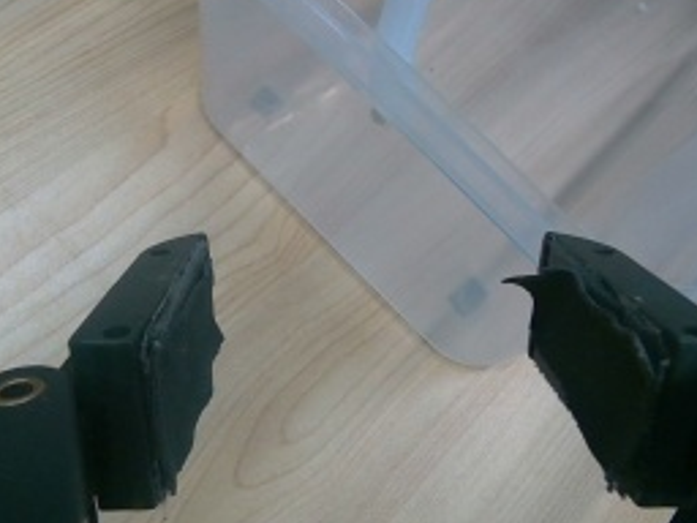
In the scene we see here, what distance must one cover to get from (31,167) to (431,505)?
0.194 metres

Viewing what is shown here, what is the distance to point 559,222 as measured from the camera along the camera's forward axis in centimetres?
13.9

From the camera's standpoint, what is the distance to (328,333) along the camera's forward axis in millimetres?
224

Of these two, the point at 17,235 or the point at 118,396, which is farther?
the point at 17,235

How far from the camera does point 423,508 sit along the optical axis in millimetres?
208

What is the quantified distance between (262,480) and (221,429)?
0.023 m

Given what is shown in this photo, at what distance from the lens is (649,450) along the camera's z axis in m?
0.077

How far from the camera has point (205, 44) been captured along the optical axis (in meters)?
0.212

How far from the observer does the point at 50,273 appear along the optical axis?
20.7 centimetres

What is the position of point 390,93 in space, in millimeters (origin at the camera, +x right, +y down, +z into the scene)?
(10, -41, 147)

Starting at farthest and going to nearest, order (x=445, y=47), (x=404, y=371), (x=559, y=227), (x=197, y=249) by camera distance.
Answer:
(x=445, y=47), (x=404, y=371), (x=559, y=227), (x=197, y=249)

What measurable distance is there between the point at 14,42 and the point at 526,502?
10.63 inches

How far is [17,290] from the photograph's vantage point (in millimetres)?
203

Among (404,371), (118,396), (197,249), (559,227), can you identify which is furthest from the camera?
(404,371)

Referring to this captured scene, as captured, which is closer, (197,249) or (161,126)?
(197,249)

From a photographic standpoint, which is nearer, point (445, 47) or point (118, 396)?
point (118, 396)

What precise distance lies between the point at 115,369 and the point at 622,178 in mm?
273

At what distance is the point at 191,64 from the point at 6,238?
0.105m

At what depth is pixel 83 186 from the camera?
222mm

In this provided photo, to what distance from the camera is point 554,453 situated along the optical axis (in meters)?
0.228

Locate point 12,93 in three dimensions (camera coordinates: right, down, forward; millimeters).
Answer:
(-132, -66, 229)

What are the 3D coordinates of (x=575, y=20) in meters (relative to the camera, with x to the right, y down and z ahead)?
(0.120, -0.128, 0.321)

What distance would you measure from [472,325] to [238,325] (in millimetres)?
92
